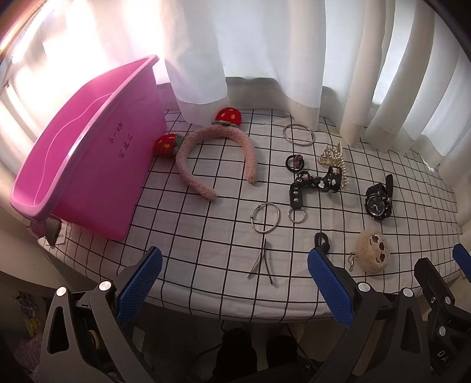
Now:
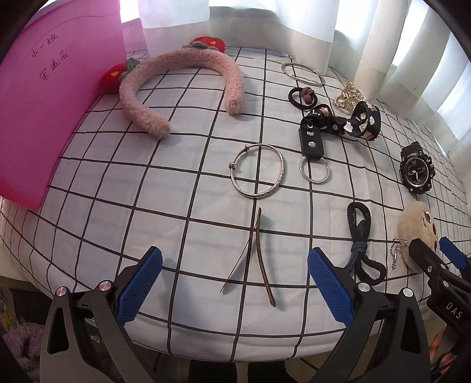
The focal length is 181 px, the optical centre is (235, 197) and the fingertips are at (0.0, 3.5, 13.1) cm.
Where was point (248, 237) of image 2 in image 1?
[260, 252]
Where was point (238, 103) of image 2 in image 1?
[254, 177]
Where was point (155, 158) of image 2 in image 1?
[209, 212]
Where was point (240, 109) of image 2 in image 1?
[255, 180]
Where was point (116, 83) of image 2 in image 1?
[170, 154]
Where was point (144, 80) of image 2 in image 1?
[189, 150]
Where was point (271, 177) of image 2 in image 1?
[272, 221]
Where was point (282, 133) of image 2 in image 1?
[279, 194]
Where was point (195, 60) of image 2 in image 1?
[222, 134]
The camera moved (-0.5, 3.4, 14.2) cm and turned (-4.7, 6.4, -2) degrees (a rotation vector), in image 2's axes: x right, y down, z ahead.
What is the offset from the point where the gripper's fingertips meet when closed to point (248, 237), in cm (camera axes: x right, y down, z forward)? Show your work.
In image 1: (260, 252)
Lens distortion: small
Without the rotation = (260, 252) rotated by (4.7, -6.4, 2) degrees = (238, 236)
Disparity in x = 238 - 248 = -10 px
Pixels from centre = 238 - 235 = 3 px
Depth = (focal length · move right - pixels from centre · move ahead) / disparity = (181 · (-0.5) - 3 · 14.2) / (-10) = (-90.5 - 42.6) / (-10) = -133.1 / (-10) = 13.3 cm
Right of the camera = (x - centre x) · depth / focal length = (248 - 235) · 13.3 / 181 = 1.0 cm
Down from the camera = (y - centre y) · depth / focal length = (237 - 197) · 13.3 / 181 = 2.9 cm
From the fingertips = (right, down, depth) - fingertips = (1.0, 2.9, 13.3) - (0.0, 3.5, 13.1) = (1.0, -0.6, 0.2) cm
Would the fingertips close on that exact spot? yes
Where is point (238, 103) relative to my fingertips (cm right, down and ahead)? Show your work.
In image 1: (254, 177)
Lens distortion: too large to triangulate
Depth by eye ≈ 15.8 cm
Right of the camera ≈ 0.3 cm
Down from the camera ≈ -9.1 cm
From the fingertips = (right, down, depth) - fingertips = (0.3, -9.1, 15.8) - (0.0, 3.5, 13.1) = (0.3, -12.6, 2.7) cm
Would the fingertips close on that exact spot? no
